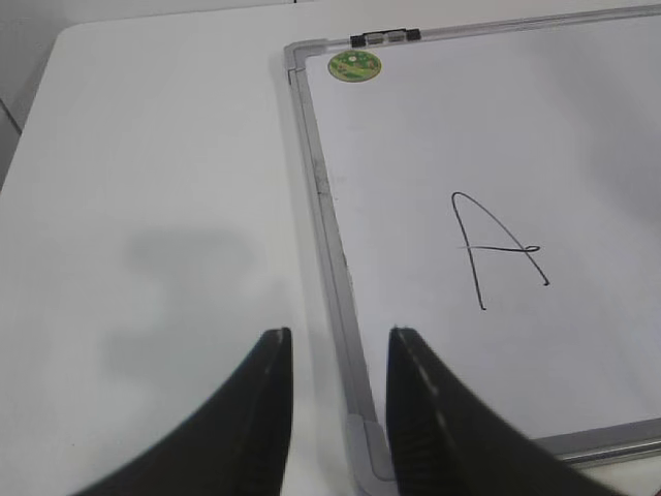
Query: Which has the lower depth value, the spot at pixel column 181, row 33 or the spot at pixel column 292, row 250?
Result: the spot at pixel column 292, row 250
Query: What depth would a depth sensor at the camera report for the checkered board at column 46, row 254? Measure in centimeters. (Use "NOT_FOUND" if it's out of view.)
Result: NOT_FOUND
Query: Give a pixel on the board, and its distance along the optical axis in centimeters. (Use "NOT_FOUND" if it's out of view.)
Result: column 316, row 175, 44.3cm
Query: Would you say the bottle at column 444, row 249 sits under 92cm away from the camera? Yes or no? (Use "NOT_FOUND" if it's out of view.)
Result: NOT_FOUND
